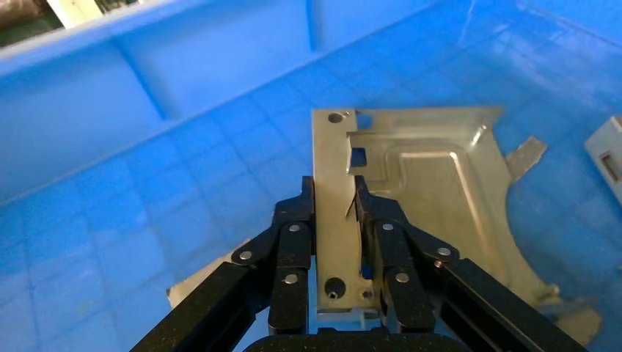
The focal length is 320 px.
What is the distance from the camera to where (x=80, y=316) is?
0.207 m

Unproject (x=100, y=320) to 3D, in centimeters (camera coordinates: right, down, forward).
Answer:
(-13.7, 9.1, 20.5)

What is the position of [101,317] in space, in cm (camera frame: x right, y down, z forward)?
(-13.7, 9.0, 20.6)

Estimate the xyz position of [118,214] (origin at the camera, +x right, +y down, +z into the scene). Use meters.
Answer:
(-0.152, 0.027, 0.249)

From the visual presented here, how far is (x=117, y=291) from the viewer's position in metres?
0.215

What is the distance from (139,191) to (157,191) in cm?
1.5

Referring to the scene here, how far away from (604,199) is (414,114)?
0.512 ft

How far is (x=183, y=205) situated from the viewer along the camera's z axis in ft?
0.822

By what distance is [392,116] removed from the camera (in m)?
0.239

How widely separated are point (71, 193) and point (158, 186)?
74 mm

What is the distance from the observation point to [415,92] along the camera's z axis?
311 mm

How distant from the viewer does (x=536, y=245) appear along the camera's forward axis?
0.708ft

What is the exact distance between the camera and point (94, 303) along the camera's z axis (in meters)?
0.211

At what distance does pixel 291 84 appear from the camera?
1.069ft

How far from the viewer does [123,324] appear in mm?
203

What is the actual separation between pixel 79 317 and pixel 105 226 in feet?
0.216

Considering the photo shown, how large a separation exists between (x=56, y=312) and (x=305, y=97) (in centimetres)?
25.7
